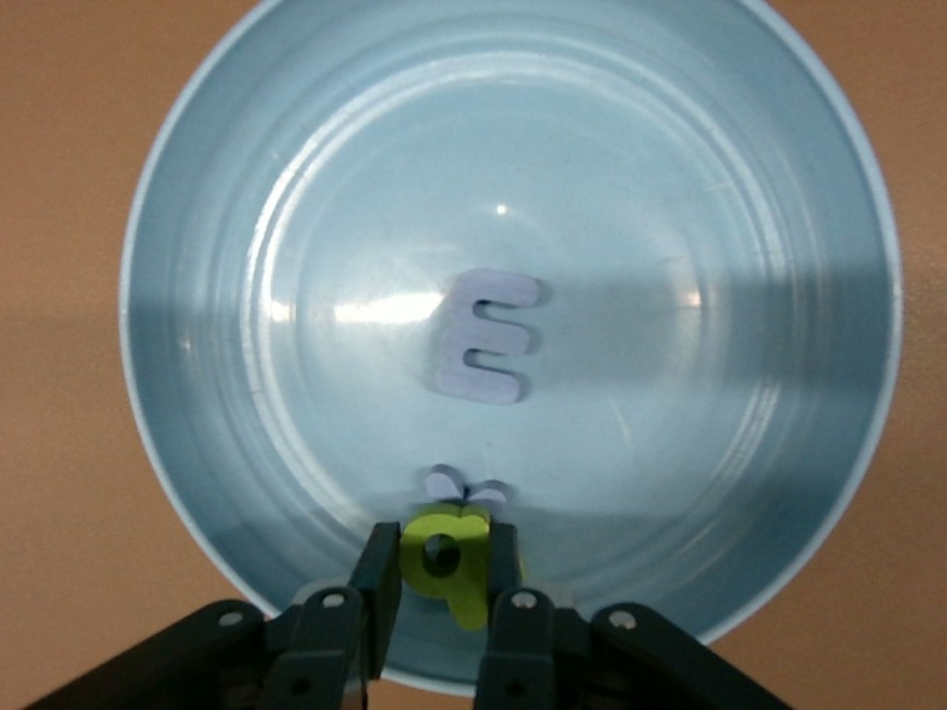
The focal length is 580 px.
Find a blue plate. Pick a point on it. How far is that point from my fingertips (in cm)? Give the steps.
Where the fingertips would meet: at (442, 578), depth ≈ 16.4 cm
Blue plate: at (222, 444), depth ≈ 16.8 cm
Forward = object depth - fingertip depth = 16.8 - 16.4 = 0.4 cm
Right of the fingertips ≈ -6.5 cm
Down from the fingertips ≈ -3.8 cm
Distance = √(forward² + right² + down²) = √(0.4² + (-6.5)² + (-3.8)²) = 7.5 cm
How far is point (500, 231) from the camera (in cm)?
16.5
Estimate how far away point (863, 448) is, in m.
0.14
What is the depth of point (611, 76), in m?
0.16
